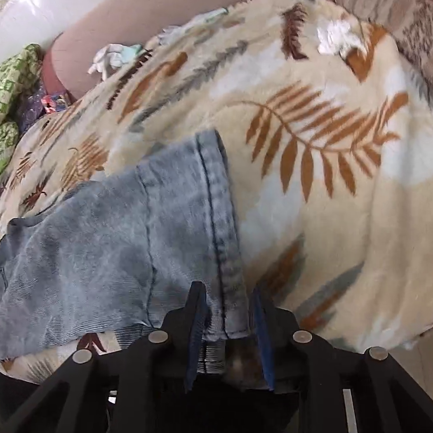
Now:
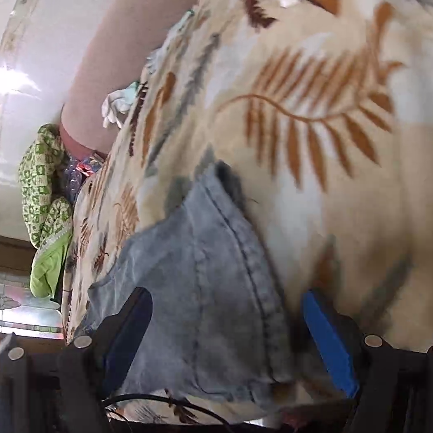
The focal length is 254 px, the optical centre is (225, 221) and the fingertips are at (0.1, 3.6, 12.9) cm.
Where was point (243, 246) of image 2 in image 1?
[218, 214]
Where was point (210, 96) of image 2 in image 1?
[221, 90]
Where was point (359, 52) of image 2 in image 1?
[369, 115]
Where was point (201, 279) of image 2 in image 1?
[162, 234]
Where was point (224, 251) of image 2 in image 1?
[197, 213]
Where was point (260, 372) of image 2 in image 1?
[211, 325]
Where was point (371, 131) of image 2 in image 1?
[357, 172]
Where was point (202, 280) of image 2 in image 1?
[163, 235]
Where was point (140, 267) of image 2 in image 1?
[92, 211]
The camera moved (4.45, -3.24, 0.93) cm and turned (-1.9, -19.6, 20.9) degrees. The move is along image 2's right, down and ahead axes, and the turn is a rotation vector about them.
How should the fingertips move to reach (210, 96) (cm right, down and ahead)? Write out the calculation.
Same point in image 1: (221, 90)
Lens distortion: too large to triangulate
Estimated depth ≈ 26.3 cm
Right of the camera ≈ -1.7 cm
Down from the camera ≈ -14.2 cm
Offset = (right, down, depth) - fingertips = (-1.7, -14.2, 26.3) - (0.1, 3.6, 12.9) = (-1.8, -17.8, 13.4) cm
Between the fingers? no
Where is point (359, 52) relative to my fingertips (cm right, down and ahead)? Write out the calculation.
Same point in image 1: (369, 115)
Lens distortion: too large to triangulate
Estimated depth ≈ 11.7 cm
Right of the camera ≈ 8.5 cm
Down from the camera ≈ -10.7 cm
Offset = (right, down, depth) - fingertips = (8.5, -10.7, 11.7) - (0.1, 3.6, 12.9) = (8.4, -14.3, -1.2) cm
Between the fingers? no
